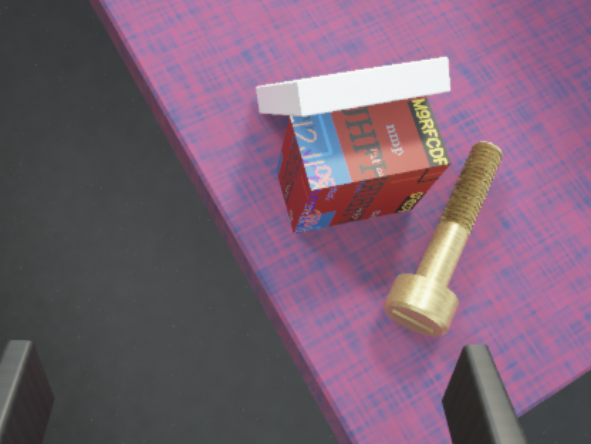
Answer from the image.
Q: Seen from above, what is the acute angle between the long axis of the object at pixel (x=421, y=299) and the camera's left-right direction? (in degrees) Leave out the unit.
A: 64
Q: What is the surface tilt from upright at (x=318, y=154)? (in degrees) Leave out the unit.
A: 90
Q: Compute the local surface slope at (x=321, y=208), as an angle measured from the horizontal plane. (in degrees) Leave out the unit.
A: 90
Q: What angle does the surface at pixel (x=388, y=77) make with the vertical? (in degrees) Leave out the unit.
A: 58
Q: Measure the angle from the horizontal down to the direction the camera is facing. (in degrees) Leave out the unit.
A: 68
